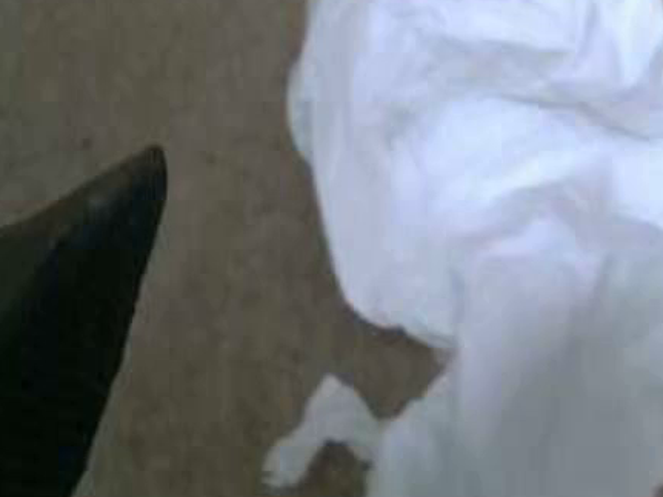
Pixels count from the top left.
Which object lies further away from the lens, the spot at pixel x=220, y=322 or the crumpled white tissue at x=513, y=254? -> the spot at pixel x=220, y=322
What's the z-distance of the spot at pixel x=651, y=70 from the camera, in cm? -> approx. 14.3 centimeters
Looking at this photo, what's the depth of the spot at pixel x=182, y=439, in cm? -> approx. 14.8 centimeters
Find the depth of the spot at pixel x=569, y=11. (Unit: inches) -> approx. 5.6 inches
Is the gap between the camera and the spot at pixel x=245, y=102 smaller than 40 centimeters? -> yes
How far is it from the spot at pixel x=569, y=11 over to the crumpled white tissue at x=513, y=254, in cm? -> approx. 4.6 centimeters
